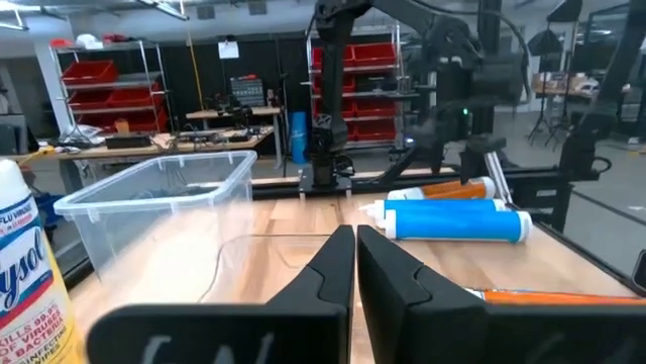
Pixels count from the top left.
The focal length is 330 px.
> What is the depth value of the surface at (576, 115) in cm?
72.5 centimetres.
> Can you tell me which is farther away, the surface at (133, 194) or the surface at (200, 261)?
The surface at (133, 194).
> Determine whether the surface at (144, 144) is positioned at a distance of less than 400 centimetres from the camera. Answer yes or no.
Yes.
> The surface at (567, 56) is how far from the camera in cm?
429.0 centimetres.
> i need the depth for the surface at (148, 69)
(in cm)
417.6 centimetres.
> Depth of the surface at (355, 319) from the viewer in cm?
37.0 centimetres.
